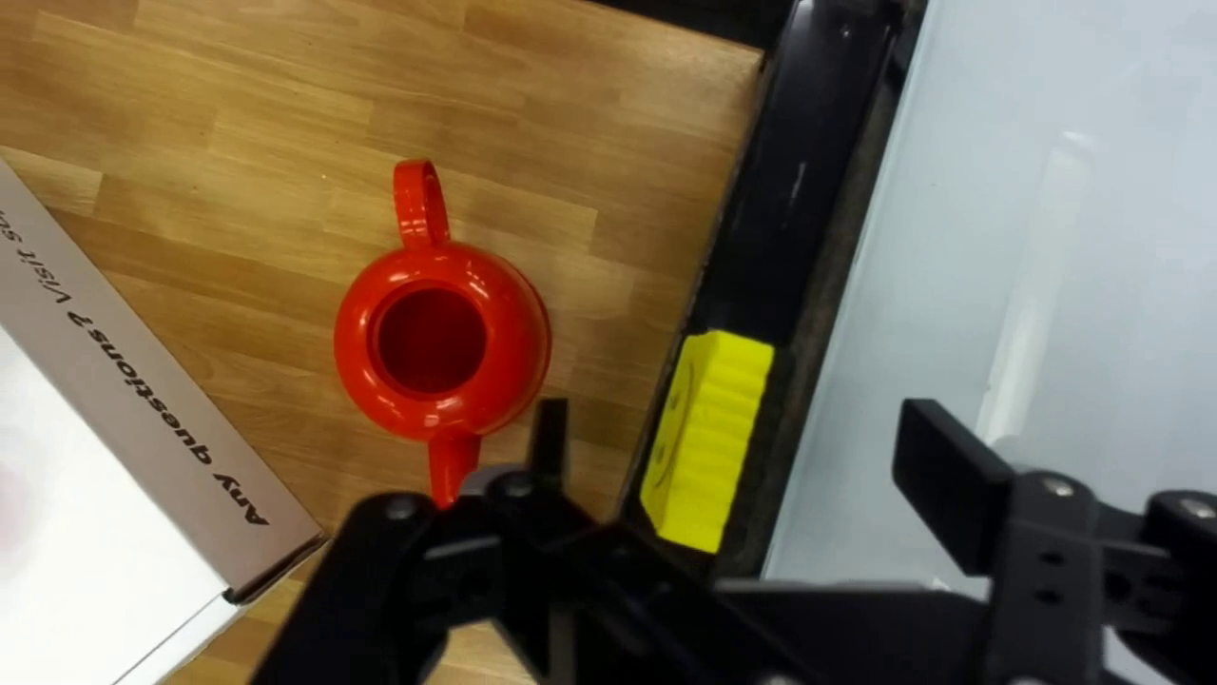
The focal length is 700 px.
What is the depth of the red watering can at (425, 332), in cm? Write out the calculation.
Physical span ≈ 10.0 cm
Edge pixels: (348, 396), (508, 264)
Span in the image = sqrt((508 - 348)^2 + (396 - 264)^2) = 207 px
Distance from the camera = focal length * physical span / span in the image = 700 * 10.0 / 207 = 33.8 cm
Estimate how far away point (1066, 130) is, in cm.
21.3
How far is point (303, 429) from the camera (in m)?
0.409
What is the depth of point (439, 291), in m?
0.348
